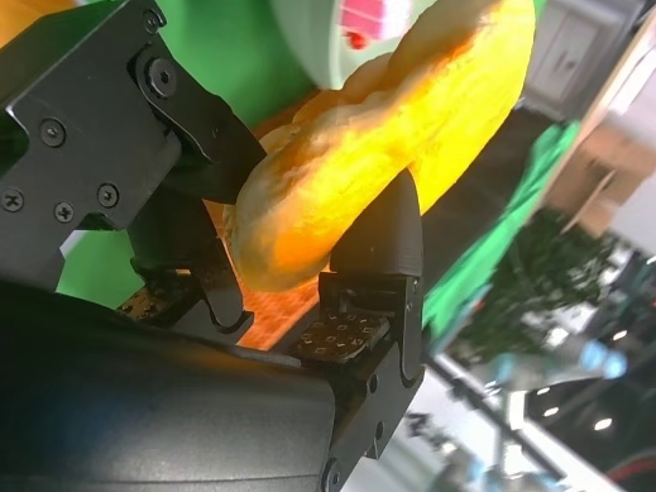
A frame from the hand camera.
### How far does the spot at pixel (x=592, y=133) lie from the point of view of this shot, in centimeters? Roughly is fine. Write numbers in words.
Two hundred thirty-one centimetres.

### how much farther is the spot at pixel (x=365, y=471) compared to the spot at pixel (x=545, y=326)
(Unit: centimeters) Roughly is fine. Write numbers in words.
Forty-nine centimetres.

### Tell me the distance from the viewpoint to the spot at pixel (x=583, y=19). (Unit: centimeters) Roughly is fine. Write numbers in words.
Two hundred two centimetres.

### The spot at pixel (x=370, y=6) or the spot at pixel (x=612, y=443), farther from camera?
The spot at pixel (x=612, y=443).

